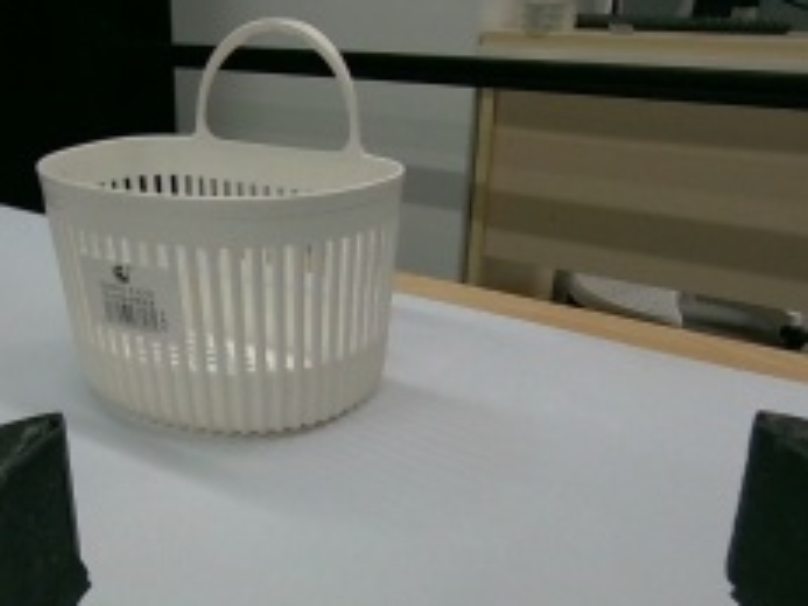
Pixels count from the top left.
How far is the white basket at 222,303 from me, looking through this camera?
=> 28.8 cm
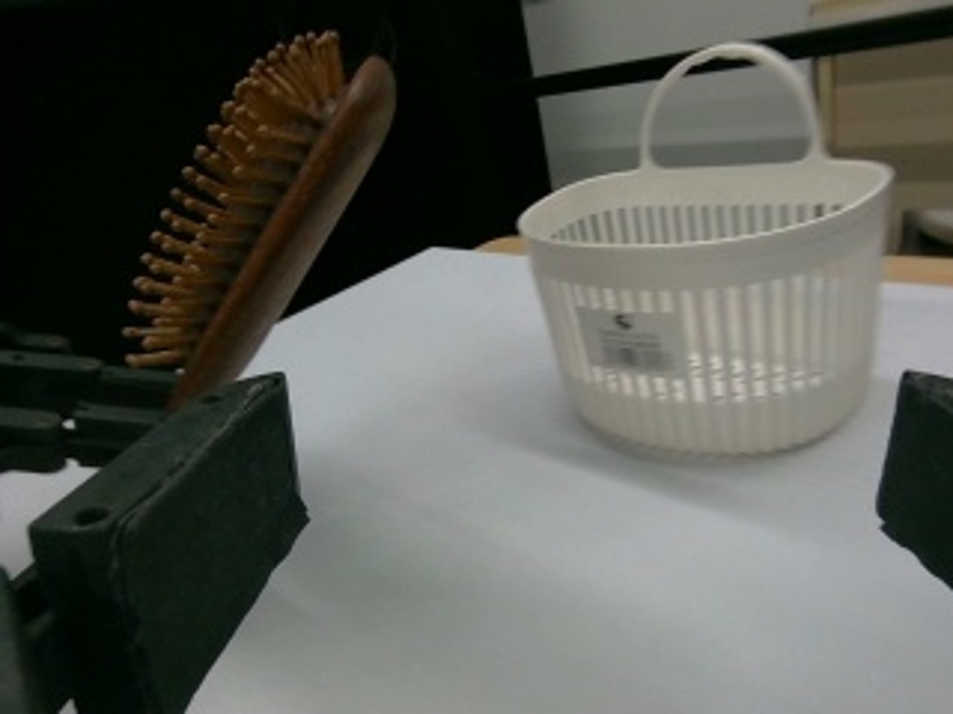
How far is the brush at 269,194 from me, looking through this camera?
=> 19.2 cm
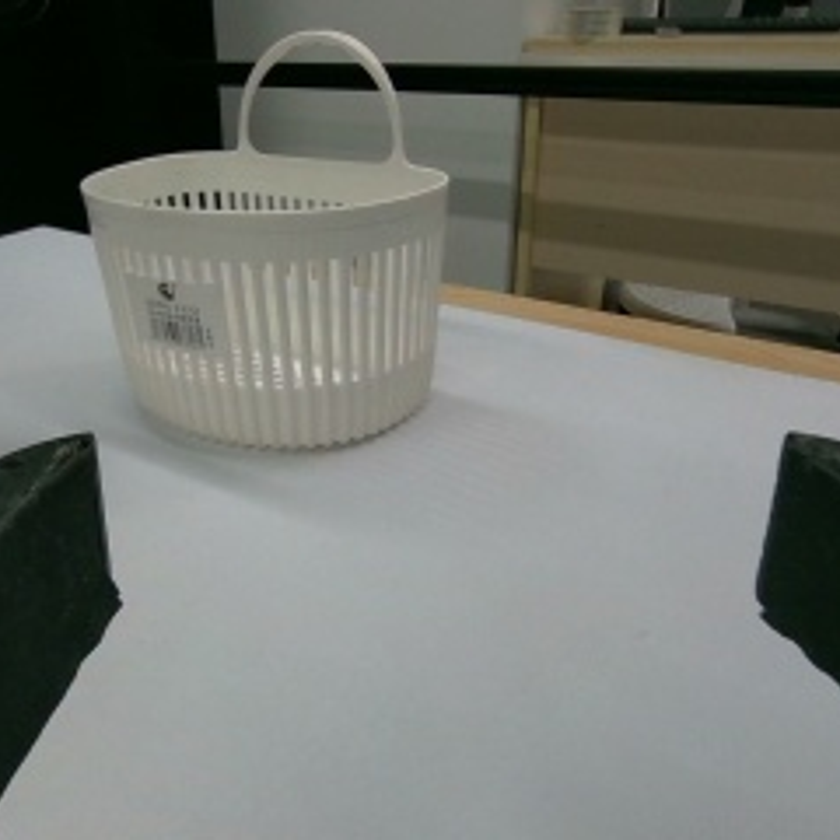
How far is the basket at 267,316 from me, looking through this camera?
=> 28.6 cm
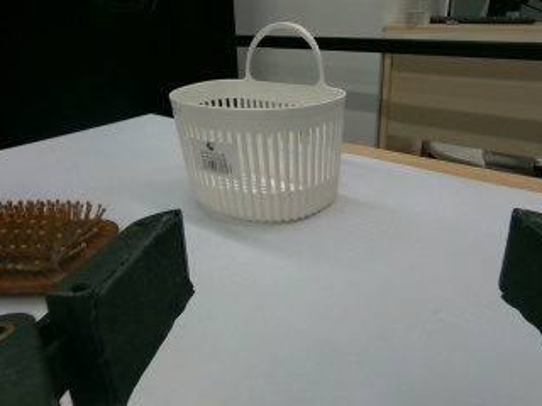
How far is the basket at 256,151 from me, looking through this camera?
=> 28.5 cm
